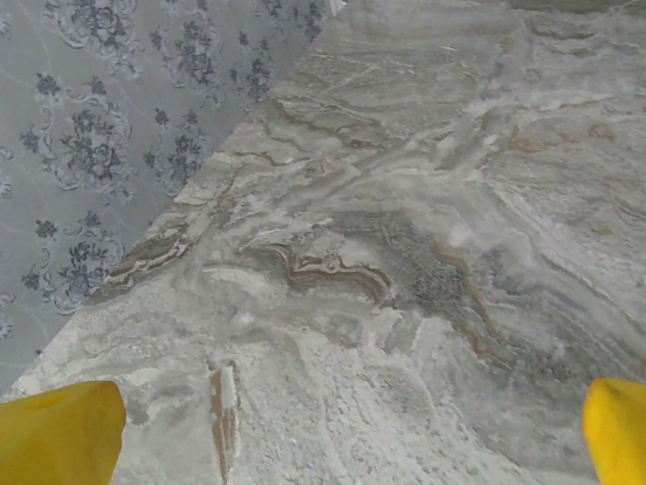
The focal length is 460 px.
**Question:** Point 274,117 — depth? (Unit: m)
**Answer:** 0.334 metres

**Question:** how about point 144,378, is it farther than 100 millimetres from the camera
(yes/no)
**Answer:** yes

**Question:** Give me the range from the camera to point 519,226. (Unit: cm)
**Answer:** 22.4 centimetres

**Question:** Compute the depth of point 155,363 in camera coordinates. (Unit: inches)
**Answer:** 8.7 inches

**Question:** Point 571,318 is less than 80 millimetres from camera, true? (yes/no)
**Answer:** no

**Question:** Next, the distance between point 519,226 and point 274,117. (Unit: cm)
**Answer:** 19.1 centimetres

